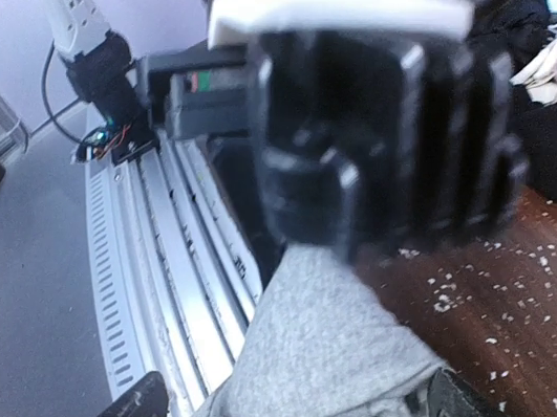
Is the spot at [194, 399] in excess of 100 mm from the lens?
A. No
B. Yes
B. Yes
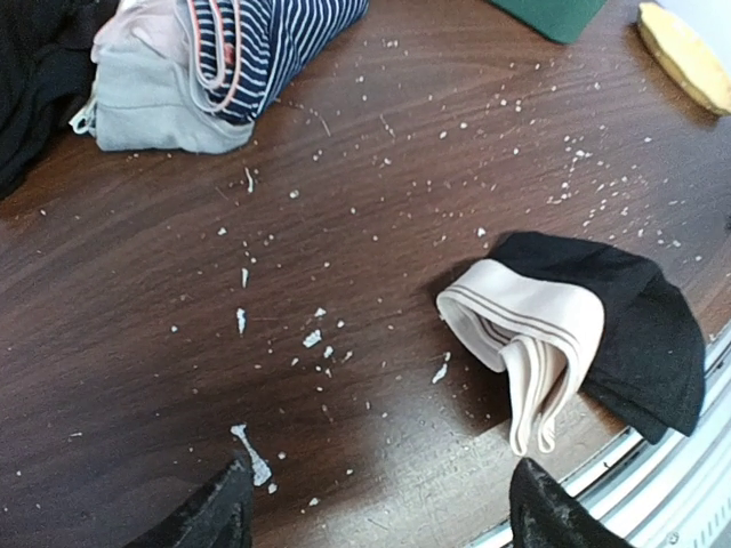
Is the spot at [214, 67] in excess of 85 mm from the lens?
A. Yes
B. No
A. Yes
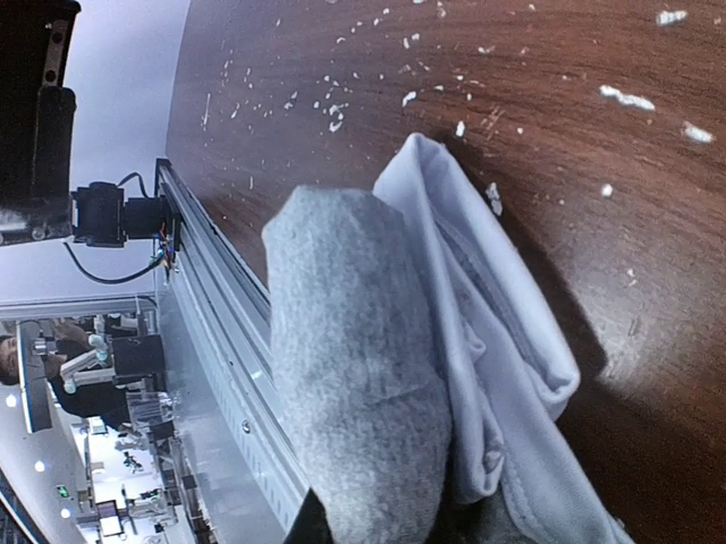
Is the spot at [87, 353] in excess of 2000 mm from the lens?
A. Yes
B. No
B. No
